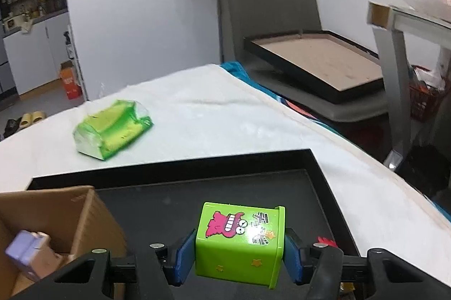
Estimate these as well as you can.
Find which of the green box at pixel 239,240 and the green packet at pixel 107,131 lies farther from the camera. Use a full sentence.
Between the green box at pixel 239,240 and the green packet at pixel 107,131, the more distant from the lens is the green packet.
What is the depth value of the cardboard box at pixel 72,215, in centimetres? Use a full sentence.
The cardboard box at pixel 72,215 appears at a camera distance of 20.4 cm.
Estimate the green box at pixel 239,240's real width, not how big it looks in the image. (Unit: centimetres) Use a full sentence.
The green box at pixel 239,240 has a width of 3.9 cm.
